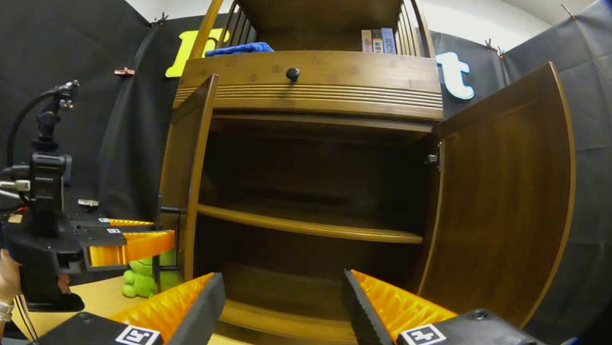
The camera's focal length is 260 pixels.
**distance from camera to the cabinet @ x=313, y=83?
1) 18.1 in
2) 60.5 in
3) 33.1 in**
1

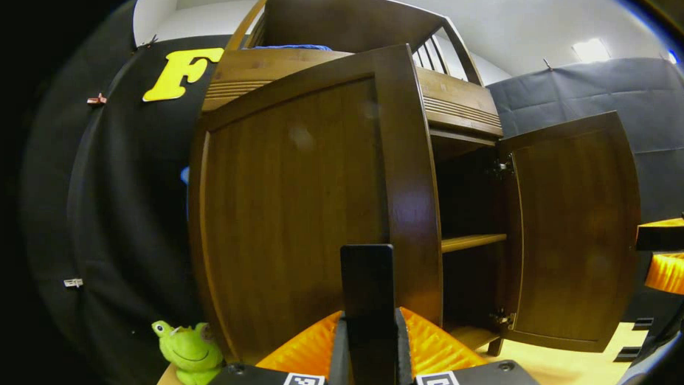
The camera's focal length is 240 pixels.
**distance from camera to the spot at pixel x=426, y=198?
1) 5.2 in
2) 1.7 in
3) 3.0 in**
1

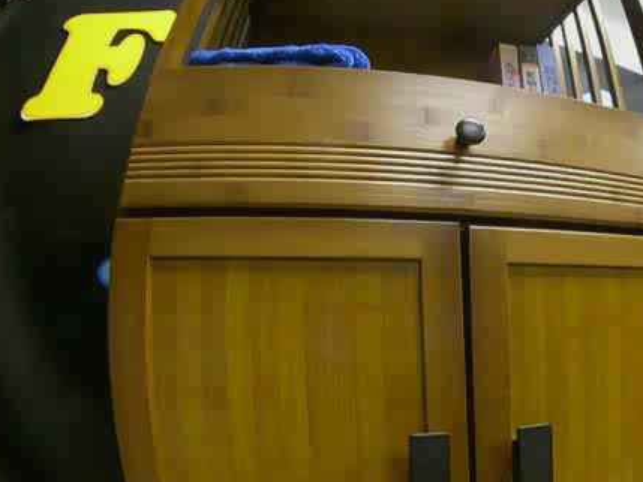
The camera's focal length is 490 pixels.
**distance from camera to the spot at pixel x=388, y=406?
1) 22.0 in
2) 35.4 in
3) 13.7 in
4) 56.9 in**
3

